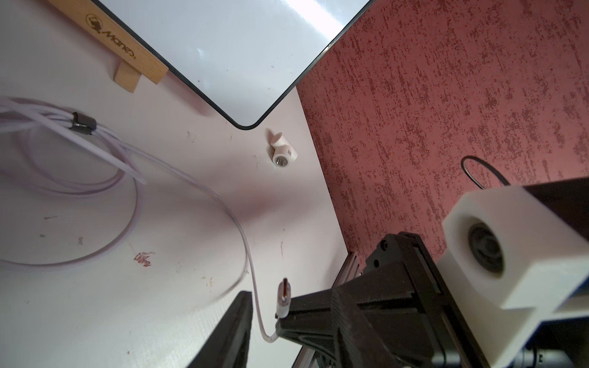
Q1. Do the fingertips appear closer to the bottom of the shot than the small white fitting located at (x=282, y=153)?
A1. Yes

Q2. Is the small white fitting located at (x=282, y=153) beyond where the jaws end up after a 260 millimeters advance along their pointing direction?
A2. Yes

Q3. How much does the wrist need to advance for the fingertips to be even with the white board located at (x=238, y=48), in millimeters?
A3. About 216 millimeters

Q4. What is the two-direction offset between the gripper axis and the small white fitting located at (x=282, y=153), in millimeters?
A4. 21 millimeters left, then 59 millimeters down

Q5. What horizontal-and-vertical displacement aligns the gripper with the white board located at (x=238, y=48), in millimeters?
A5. 62 millimeters left, then 110 millimeters up

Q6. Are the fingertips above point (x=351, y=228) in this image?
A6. No

